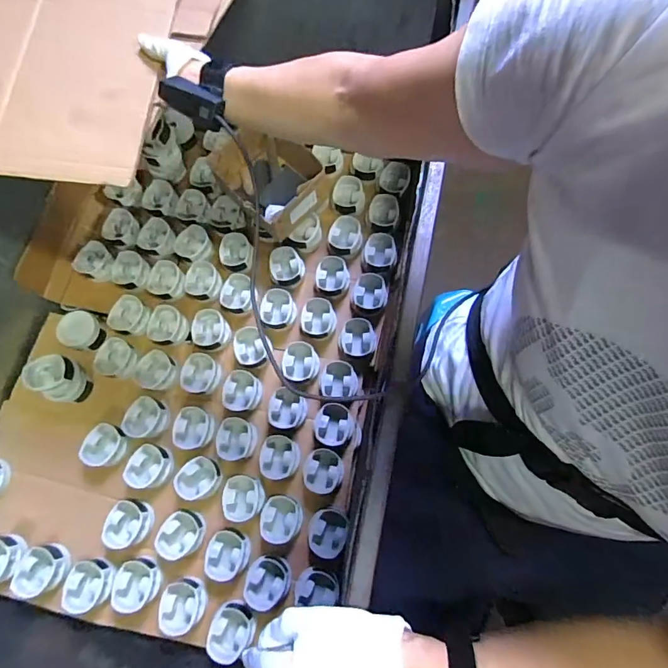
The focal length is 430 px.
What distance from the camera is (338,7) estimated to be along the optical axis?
68.1cm

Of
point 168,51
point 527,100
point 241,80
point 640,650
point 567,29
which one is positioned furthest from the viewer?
point 168,51

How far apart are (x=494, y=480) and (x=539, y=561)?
0.376ft

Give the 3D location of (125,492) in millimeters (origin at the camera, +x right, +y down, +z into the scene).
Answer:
(-383, 291, 787)

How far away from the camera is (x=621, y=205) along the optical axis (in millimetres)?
203

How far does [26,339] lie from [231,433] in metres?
0.490

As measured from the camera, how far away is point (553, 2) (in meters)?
0.193

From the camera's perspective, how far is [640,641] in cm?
32.0

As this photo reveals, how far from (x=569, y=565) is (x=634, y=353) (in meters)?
0.348

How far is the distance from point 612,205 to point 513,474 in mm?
290

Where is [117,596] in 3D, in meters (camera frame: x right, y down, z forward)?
(-0.361, 0.438, 0.713)

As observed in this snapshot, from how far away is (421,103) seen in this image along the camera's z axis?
313 mm

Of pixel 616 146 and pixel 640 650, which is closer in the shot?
pixel 616 146

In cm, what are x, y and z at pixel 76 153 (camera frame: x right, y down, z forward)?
(-32.3, -22.6, 53.7)

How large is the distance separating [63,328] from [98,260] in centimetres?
16.2

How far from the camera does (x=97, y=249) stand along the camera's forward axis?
0.916m

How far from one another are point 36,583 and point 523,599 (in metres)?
0.770

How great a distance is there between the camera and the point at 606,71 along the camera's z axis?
0.178 m

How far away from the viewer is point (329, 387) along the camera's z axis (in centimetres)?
80.8

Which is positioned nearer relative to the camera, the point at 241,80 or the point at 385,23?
the point at 241,80

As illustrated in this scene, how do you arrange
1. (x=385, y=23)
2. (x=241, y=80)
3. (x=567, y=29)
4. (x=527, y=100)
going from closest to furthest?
(x=567, y=29) → (x=527, y=100) → (x=241, y=80) → (x=385, y=23)

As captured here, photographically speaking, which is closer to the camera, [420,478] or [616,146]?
[616,146]

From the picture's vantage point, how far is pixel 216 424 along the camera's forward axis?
0.825m
